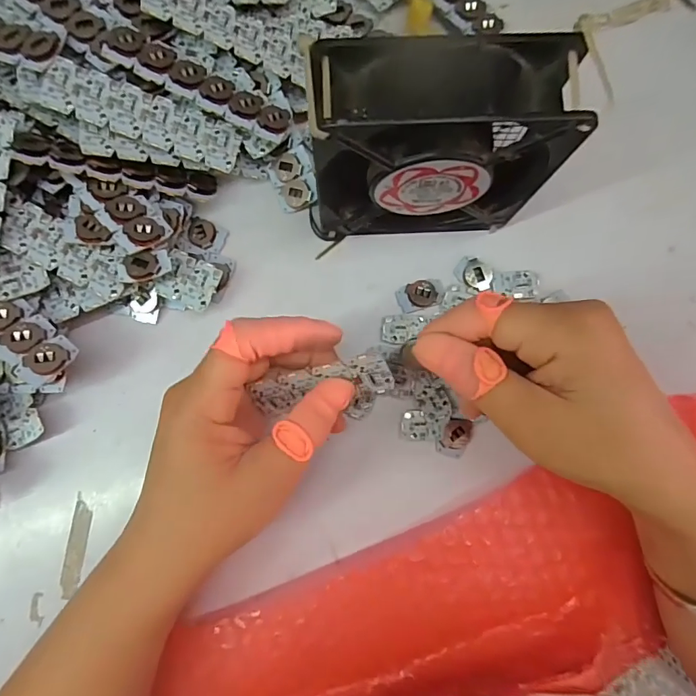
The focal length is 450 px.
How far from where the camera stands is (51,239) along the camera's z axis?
0.258 m

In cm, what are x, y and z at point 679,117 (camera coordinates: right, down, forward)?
(22.9, -16.0, 31.1)

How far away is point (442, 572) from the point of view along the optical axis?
22.4 centimetres

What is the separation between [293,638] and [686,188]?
1.197 ft

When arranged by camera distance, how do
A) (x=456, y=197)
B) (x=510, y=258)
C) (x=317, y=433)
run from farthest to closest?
(x=510, y=258), (x=456, y=197), (x=317, y=433)

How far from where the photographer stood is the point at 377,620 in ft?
0.757

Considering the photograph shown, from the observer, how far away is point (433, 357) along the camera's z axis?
208mm

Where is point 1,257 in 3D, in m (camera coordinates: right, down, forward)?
(-0.192, -0.050, 0.250)

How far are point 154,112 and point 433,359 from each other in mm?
218

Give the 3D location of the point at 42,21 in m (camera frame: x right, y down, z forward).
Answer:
(-0.176, -0.188, 0.259)

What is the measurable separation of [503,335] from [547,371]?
2.3 centimetres

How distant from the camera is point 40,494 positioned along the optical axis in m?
0.274

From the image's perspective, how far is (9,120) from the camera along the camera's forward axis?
0.249 m

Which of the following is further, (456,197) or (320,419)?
(456,197)

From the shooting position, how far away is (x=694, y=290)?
291mm

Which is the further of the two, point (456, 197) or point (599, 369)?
point (456, 197)

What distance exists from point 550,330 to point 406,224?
0.410ft

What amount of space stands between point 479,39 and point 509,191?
0.306ft

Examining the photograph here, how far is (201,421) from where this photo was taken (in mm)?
190

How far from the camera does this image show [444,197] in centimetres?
24.7

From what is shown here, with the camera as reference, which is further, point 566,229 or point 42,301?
point 566,229

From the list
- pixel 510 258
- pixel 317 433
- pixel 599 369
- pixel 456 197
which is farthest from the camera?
pixel 510 258

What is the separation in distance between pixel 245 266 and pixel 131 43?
137 millimetres
